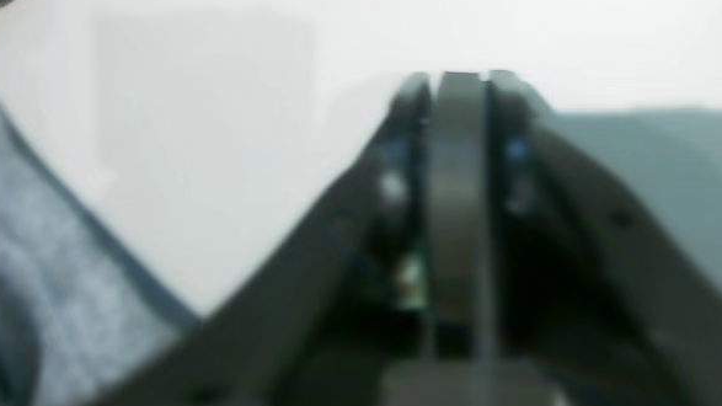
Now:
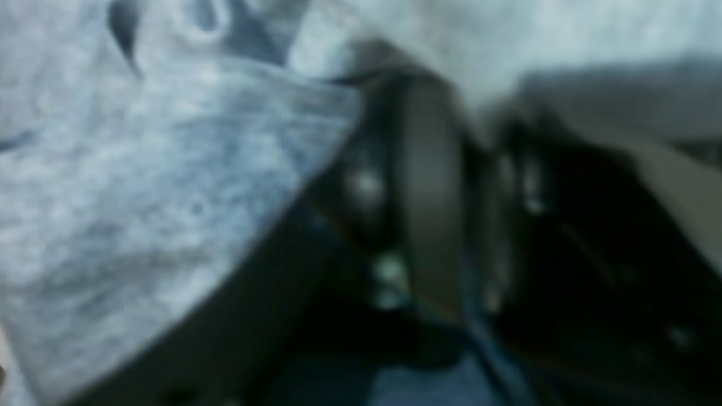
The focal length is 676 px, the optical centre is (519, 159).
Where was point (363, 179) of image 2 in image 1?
on the gripper
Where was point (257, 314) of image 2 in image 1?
on the gripper
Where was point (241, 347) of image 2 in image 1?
on the gripper
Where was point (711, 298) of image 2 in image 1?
on the gripper
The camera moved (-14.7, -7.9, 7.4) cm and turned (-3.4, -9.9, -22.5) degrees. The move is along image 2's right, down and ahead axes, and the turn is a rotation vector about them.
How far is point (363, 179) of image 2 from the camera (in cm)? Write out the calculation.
Match in image 1: it moves with the camera, so can't triangulate
Estimated depth ~ 8.9 cm
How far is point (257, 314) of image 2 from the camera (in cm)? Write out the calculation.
Match in image 1: it moves with the camera, so can't triangulate
Estimated depth ~ 6.7 cm
